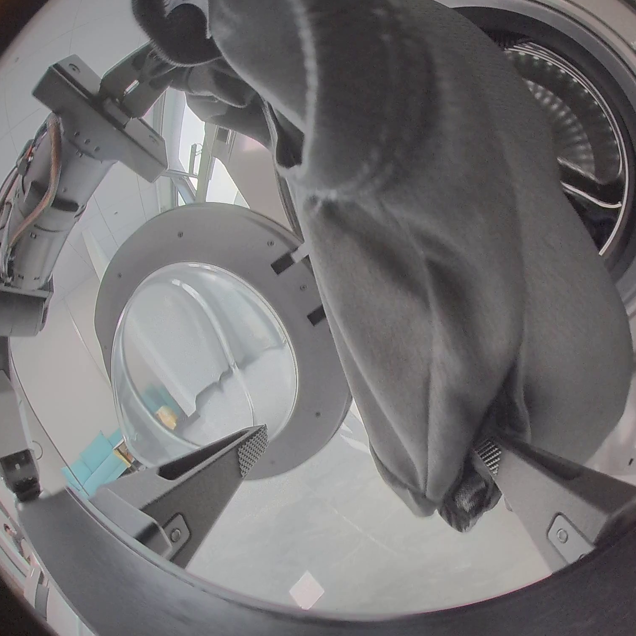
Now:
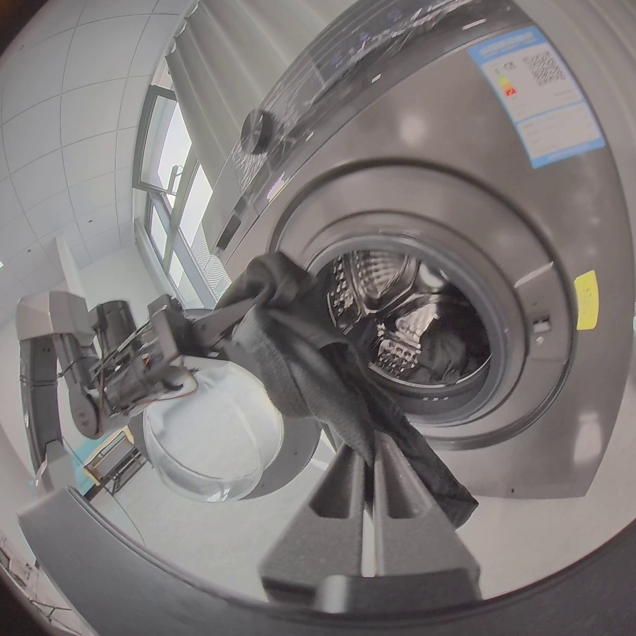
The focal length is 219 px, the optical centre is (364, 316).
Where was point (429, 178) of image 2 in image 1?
out of view
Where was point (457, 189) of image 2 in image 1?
out of view
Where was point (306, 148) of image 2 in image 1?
out of view
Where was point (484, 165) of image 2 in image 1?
out of view
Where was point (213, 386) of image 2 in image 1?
[189, 294]
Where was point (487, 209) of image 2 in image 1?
out of view
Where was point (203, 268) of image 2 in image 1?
hidden
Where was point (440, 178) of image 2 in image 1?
out of view
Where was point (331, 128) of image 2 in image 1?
out of view
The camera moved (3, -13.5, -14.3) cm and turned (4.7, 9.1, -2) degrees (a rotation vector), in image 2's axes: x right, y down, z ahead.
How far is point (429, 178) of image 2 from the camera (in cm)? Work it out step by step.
Match in image 1: out of view, so can't triangulate
Depth: about 16.9 cm
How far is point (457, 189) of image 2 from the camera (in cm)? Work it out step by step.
Match in image 1: out of view, so can't triangulate
Depth: about 16.3 cm
